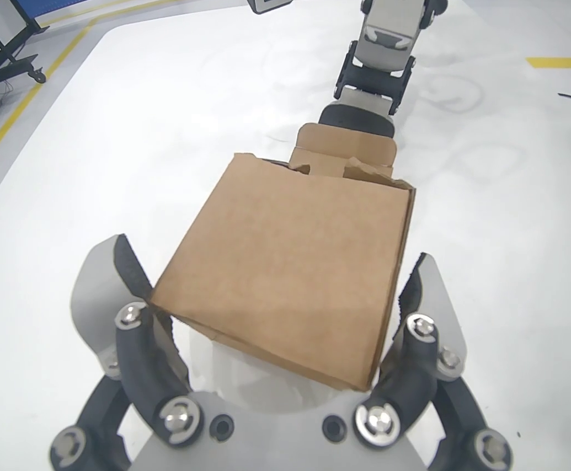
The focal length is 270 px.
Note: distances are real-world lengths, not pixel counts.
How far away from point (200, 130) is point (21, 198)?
0.19 meters

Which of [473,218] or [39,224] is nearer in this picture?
[473,218]

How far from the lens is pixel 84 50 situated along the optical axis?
77.14 inches

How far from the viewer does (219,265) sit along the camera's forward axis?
0.10 meters

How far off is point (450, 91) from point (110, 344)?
35.3 cm

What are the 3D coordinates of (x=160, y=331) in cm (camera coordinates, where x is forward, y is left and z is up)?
(8.3, 4.0, -3.1)

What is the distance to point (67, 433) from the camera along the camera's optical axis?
0.199ft

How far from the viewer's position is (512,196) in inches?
7.86

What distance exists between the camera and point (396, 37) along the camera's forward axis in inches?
5.17

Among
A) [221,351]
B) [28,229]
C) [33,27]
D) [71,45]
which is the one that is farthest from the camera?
[33,27]

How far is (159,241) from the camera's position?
20.2 cm

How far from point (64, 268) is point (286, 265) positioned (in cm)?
19.9

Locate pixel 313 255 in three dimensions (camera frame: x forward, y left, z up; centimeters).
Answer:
(9.8, -1.0, -0.7)

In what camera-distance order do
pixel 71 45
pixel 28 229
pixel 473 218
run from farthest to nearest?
pixel 71 45 > pixel 28 229 > pixel 473 218

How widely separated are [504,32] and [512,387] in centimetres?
211.9

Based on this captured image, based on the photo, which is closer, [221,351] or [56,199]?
[221,351]

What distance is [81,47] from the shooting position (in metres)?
2.01

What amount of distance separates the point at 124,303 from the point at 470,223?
21.7cm

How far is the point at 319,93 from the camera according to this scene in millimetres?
283

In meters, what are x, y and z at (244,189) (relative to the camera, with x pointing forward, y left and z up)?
(0.115, 0.018, 0.020)

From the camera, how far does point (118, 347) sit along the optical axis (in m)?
0.07

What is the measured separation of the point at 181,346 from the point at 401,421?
136mm

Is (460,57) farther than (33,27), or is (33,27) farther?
(33,27)
